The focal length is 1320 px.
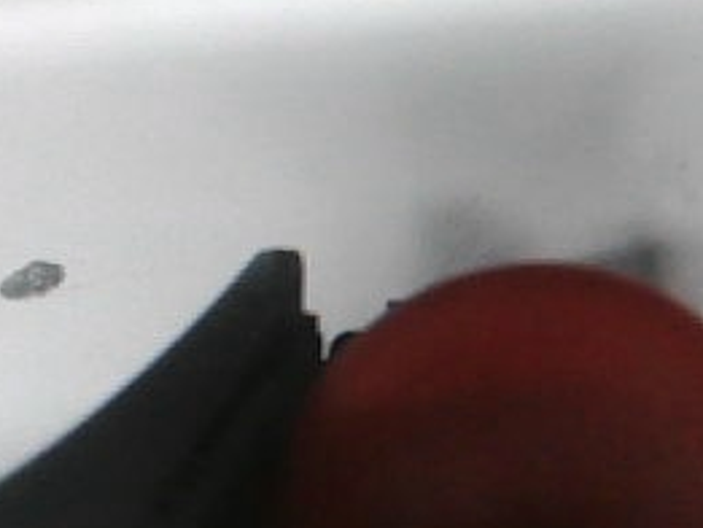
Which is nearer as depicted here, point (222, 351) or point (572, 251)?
point (222, 351)

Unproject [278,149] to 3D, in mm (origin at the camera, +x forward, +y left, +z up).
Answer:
(175, 9, 15)

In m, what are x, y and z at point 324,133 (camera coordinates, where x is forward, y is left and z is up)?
(0.174, 0.004, 0.017)

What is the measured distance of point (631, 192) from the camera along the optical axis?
0.553ft

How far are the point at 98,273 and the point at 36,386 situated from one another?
0.015 metres

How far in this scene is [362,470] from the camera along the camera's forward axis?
0.099 meters

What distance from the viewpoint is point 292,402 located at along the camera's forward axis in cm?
11.2

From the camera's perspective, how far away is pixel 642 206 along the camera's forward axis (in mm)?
168

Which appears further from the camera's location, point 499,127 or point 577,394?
point 499,127

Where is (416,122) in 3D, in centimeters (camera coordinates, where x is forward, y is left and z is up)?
(17.2, -0.8, 1.8)

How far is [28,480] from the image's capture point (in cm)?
8.7

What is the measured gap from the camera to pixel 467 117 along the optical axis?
17.2 centimetres

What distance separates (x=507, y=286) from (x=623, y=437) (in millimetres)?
16

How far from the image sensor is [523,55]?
171 millimetres

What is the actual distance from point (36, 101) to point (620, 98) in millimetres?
76

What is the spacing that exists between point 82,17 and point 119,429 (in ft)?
0.320

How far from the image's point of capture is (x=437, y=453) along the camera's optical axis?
0.097m

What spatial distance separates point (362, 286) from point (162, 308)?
0.025 m

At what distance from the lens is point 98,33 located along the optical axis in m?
0.178

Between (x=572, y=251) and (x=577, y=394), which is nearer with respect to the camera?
(x=577, y=394)

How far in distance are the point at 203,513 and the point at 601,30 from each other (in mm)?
102
